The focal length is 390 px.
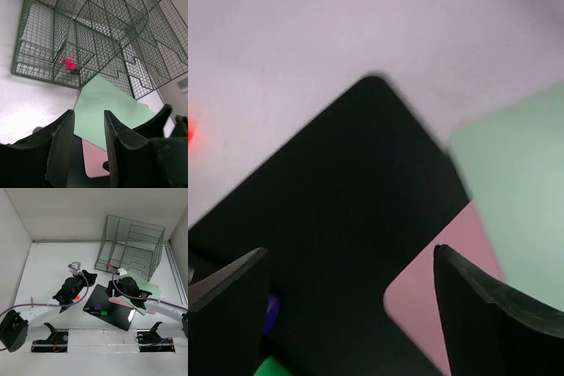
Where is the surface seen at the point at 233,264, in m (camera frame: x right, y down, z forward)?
(-0.045, 0.024, 0.119)

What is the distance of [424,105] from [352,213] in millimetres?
83

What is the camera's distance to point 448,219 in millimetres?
232

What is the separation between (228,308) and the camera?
9.8 cm

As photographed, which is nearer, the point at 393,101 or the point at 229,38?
the point at 393,101

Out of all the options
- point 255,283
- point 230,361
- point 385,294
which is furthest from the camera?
point 385,294

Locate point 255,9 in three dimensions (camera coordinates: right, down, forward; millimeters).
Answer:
(-93, -138, 298)

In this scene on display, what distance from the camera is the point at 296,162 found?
26.7 cm

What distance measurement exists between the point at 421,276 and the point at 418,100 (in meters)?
0.111

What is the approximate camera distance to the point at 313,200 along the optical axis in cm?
25.9

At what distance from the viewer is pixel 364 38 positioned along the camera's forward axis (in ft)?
0.876

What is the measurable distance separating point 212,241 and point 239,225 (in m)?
0.026

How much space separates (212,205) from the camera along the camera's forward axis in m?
0.284

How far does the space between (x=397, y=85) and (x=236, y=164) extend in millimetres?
131

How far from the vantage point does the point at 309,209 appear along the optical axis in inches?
10.23

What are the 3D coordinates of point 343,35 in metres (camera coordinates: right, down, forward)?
(-0.023, -0.107, 0.272)

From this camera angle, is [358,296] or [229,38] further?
[229,38]

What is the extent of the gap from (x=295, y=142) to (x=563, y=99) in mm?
171

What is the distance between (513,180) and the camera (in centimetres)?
22.3

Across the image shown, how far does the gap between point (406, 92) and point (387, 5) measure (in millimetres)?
65

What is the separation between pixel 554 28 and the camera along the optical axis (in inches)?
9.11

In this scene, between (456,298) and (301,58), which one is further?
(301,58)

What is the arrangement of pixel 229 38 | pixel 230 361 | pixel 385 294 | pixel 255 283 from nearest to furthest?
pixel 230 361, pixel 255 283, pixel 385 294, pixel 229 38
